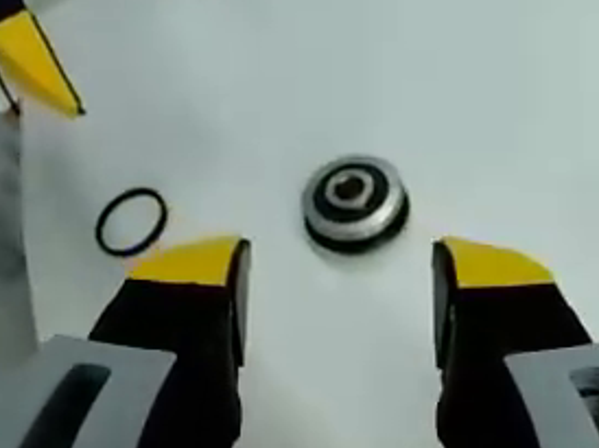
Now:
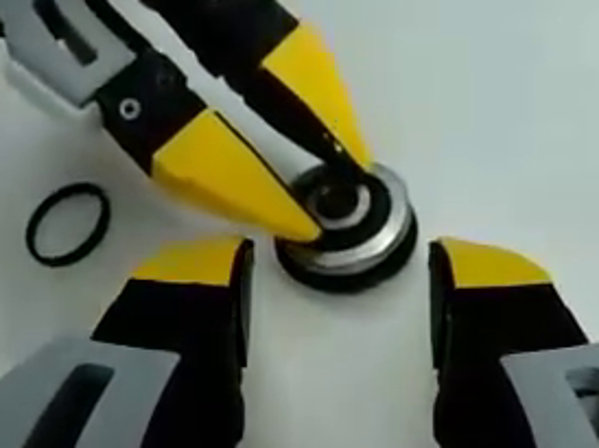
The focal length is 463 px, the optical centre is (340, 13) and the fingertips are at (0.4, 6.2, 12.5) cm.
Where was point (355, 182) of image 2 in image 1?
[358, 171]
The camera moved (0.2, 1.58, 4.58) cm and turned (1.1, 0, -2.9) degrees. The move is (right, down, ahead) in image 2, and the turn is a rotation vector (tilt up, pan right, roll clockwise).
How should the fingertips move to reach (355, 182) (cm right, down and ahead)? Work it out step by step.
In image 1: (358, 171)
Lens distortion: small
Corrected for the turn = (358, 171) rotated by (-1.1, 0, 2.9) degrees = (350, 182)
Shift in x = 350 - 355 = -5 px, too small to triangulate
Depth by eye ~ 13.3 cm
Right of the camera ~ 0.5 cm
Down from the camera ~ 5.1 cm
Offset = (right, down, depth) - fingertips = (0.5, 5.1, 13.3) - (0.4, 6.2, 12.5) = (0.1, -1.1, 0.8) cm
Between the fingers? maybe
